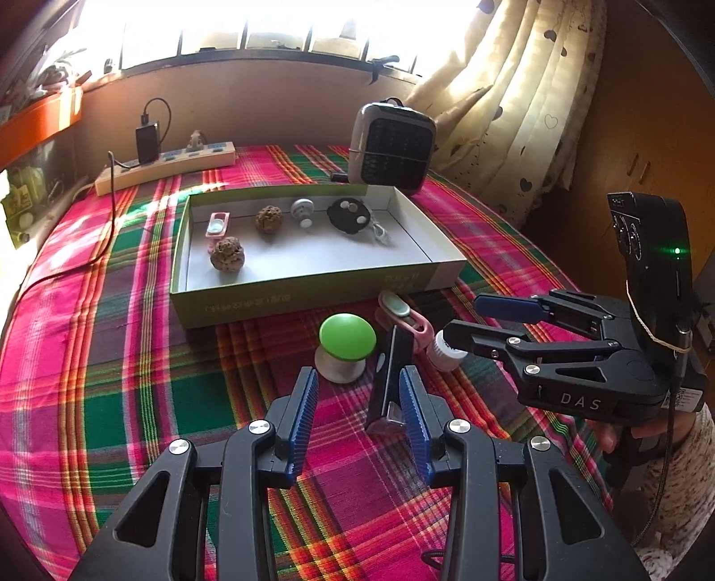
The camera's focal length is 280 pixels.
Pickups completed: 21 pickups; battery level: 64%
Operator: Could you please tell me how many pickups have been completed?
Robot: 21 pickups have been completed.
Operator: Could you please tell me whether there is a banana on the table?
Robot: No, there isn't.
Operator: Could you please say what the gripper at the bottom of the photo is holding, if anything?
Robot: Nothing, its jaws are open.
Operator: Now determine: the dark upright block at column 390, row 380 or the point at column 270, row 137, which is farther from the camera?
Robot: point at column 270, row 137
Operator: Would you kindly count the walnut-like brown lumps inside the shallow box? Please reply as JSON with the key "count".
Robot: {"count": 2}
